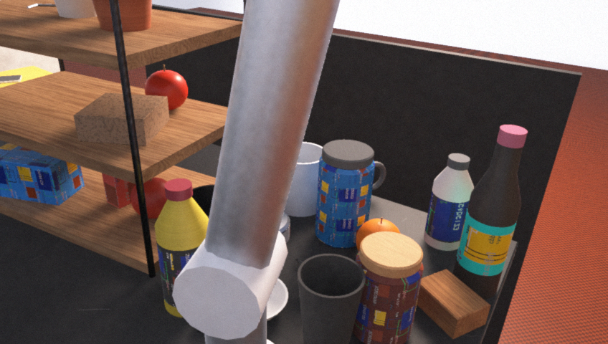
- Compute the depth of the bottle @ (x=449, y=204) in camera coordinates. Answer in inches.
- About 27.3 in
- How far away does the point at (x=160, y=153) sit from the point where this was shot in inches?
- About 24.8 in
- How far into the scene is the jar @ (x=388, y=288), counting from the camera in inches?
- About 20.0 in
- So how much further back is the point at (x=342, y=41) than the box @ (x=37, y=176), then in inches?
- About 15.6 in
- Please compute the straight-line distance between the point at (x=398, y=135) and the bottle @ (x=449, y=204). Answer in inches.
- About 19.3 in
